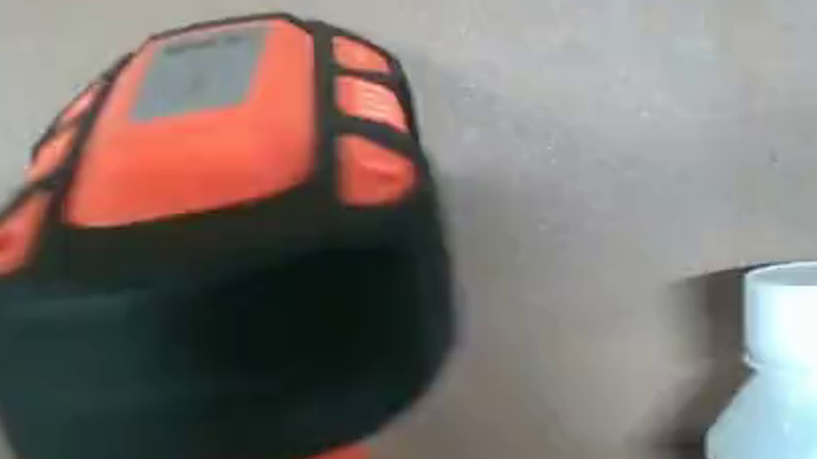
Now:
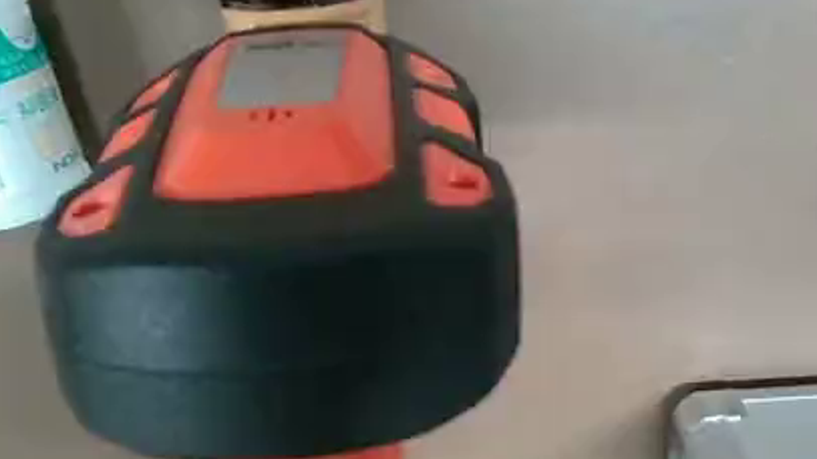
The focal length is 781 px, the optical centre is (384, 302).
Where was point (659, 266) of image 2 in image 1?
out of view
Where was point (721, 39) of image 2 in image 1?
out of view
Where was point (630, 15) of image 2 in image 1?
out of view
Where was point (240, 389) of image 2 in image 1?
on the gripper
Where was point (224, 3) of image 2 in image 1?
out of view
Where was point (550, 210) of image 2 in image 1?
out of view
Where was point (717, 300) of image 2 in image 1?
out of view
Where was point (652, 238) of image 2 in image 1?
out of view
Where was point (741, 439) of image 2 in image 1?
out of view
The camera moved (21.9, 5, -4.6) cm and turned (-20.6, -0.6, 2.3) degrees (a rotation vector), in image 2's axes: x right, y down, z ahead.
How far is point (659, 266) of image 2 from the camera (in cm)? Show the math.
Match in image 1: out of view, so can't triangulate
Depth by eye ≈ 27.6 cm
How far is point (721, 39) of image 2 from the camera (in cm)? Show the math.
Match in image 1: out of view, so can't triangulate
Depth by eye ≈ 23.5 cm
